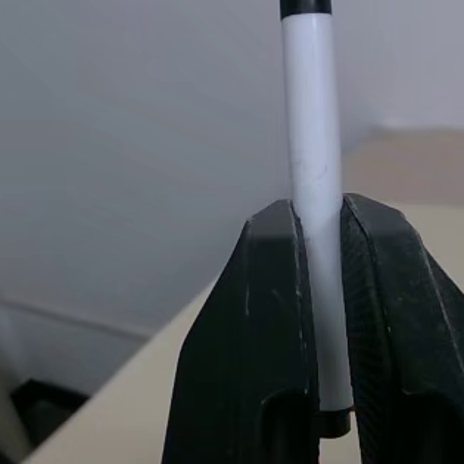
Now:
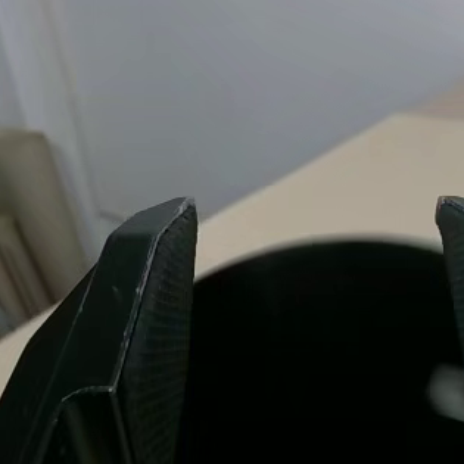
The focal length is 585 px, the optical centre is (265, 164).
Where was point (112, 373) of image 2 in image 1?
on the gripper
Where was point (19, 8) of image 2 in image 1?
out of view
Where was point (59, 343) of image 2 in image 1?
on the gripper
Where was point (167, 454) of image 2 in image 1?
on the gripper
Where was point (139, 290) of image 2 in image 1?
on the gripper
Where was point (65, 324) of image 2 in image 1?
on the gripper
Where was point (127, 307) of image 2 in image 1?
on the gripper
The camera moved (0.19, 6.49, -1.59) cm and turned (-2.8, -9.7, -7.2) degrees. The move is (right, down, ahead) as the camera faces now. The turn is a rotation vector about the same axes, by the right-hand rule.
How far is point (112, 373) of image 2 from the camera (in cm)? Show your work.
Match in image 1: it moves with the camera, so can't triangulate
Depth by eye ≈ 5.9 cm
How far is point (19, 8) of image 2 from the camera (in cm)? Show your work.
Match in image 1: out of view, so can't triangulate
Depth by eye ≈ 115.4 cm
